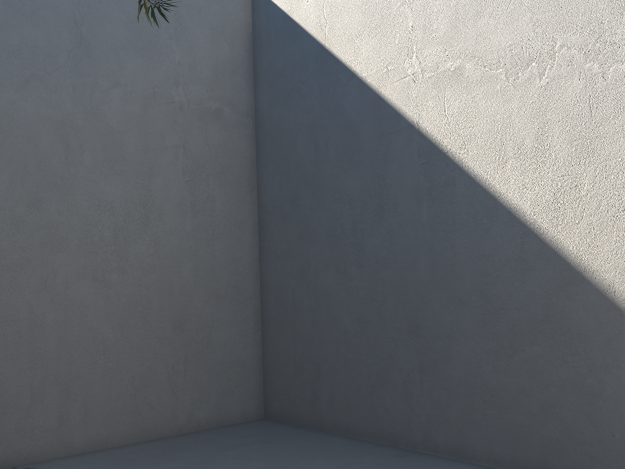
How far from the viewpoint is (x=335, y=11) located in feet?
16.5

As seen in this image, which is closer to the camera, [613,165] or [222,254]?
[613,165]

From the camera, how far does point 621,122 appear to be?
151 inches

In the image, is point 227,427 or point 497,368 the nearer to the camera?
point 497,368

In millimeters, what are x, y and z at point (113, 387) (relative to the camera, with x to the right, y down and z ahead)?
(-1105, 851, 4834)

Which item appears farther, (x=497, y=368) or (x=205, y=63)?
(x=205, y=63)

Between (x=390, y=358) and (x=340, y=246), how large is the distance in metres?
0.70

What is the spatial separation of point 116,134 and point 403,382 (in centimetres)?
208

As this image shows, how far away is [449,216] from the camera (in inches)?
177

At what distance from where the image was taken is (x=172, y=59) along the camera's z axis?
516 cm

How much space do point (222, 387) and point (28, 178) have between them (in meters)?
1.75

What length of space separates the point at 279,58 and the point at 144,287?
5.31ft

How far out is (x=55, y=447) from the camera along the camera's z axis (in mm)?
4585

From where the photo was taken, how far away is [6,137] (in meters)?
4.44

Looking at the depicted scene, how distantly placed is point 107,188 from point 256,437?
64.8 inches

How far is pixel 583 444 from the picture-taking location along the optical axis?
13.1 feet

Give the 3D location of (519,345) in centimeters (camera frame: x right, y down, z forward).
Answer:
(96, 52, 421)

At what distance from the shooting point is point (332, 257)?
5.10 m

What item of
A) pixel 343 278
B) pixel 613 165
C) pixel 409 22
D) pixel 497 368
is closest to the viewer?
pixel 613 165

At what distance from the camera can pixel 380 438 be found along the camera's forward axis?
485 centimetres

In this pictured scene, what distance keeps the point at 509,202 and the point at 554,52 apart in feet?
2.30

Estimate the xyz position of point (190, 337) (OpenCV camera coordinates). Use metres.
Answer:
(-0.72, 0.61, 5.20)

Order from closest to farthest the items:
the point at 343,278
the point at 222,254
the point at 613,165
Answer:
1. the point at 613,165
2. the point at 343,278
3. the point at 222,254
